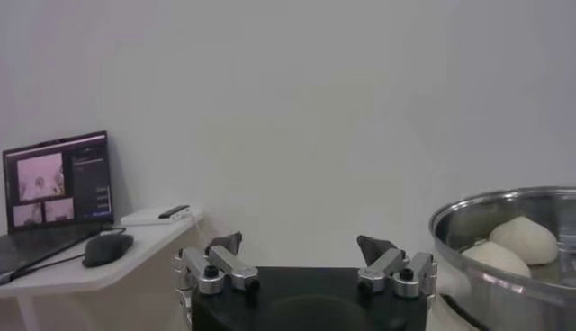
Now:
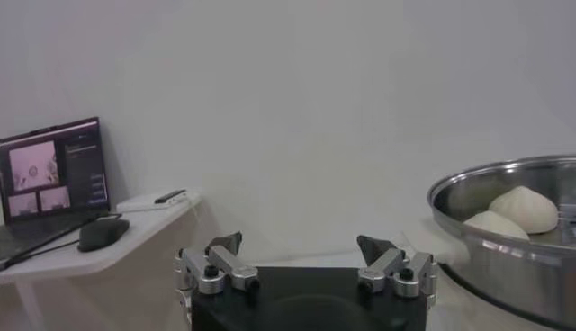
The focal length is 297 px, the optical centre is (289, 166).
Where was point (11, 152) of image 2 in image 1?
[19, 162]
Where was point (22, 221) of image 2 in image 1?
[25, 232]
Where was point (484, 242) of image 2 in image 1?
[485, 275]
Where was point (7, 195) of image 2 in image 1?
[12, 205]
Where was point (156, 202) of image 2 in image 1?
[159, 217]
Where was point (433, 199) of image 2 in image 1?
[434, 227]
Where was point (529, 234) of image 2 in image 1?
[529, 265]
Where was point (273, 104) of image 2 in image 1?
[278, 124]
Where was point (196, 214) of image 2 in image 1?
[199, 230]
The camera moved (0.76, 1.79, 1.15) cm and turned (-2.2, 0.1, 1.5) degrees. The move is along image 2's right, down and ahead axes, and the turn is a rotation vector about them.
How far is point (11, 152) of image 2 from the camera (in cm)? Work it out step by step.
In image 1: (19, 162)
Lens distortion: small
Corrected for the turn = (19, 162) rotated by (2.2, -0.1, -1.5) degrees = (18, 158)
Parallax in x = 18 − 11 = 7 px, too small to triangulate
Depth by eye ≈ 85.7 cm
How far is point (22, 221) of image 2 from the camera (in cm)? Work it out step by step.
In image 1: (25, 232)
Lens distortion: small
Corrected for the turn = (25, 232) rotated by (2.2, -0.1, -1.5) degrees = (28, 227)
Parallax in x = 28 − 22 = 6 px, too small to triangulate
Depth by eye ≈ 84.9 cm
